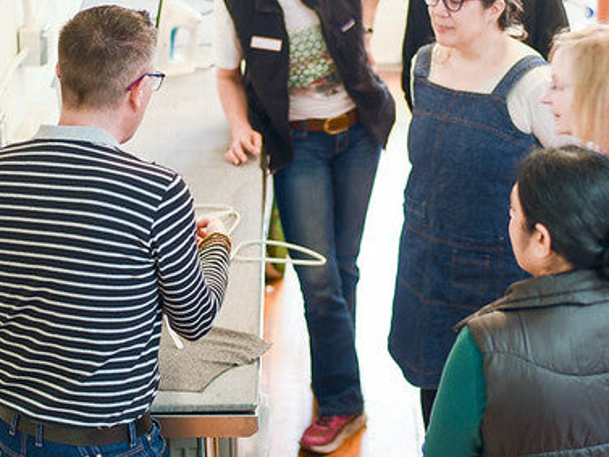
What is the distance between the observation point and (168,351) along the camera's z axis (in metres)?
2.66

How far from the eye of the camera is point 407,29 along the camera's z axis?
3642mm

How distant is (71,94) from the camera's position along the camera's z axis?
2.18 meters

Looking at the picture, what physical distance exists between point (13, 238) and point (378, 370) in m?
2.31

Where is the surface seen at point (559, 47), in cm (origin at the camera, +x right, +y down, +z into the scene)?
(51, -36, 259)

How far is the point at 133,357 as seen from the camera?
2240 millimetres

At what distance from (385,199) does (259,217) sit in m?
2.50

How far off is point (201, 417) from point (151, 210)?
1.71 feet

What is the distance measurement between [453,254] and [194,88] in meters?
1.33

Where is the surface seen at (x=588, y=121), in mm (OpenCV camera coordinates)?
(548, -205, 2522)

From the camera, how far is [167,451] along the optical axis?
2425 mm

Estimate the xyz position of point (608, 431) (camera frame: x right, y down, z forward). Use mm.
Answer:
(461, 309, 2005)

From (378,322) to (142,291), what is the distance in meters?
2.49

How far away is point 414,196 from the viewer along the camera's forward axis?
10.00ft

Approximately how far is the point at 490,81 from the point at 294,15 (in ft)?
2.34

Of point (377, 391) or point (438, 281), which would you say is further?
point (377, 391)

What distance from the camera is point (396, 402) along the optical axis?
411cm

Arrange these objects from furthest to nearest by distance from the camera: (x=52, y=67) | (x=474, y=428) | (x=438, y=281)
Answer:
(x=52, y=67)
(x=438, y=281)
(x=474, y=428)

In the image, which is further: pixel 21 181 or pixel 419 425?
pixel 419 425

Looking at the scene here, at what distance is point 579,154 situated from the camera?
201cm

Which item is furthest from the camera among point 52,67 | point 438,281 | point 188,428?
point 52,67

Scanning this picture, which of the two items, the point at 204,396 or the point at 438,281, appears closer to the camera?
the point at 204,396

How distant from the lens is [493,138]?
2889mm
